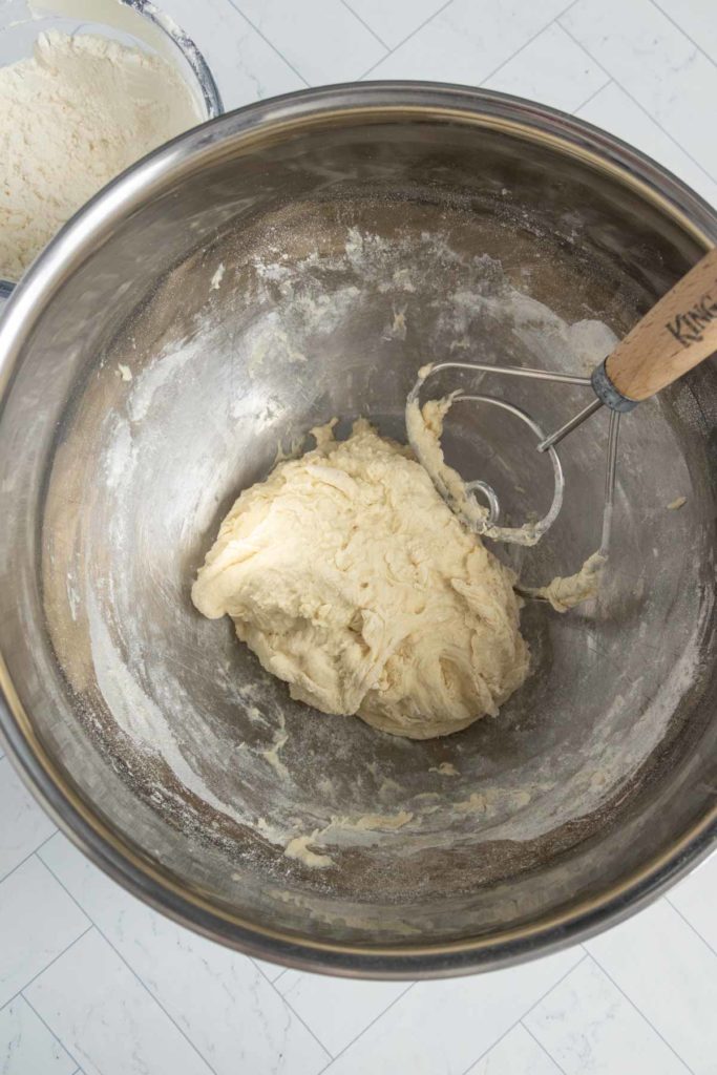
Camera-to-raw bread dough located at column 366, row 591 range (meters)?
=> 0.499 meters
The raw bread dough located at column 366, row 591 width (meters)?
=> 0.135 meters
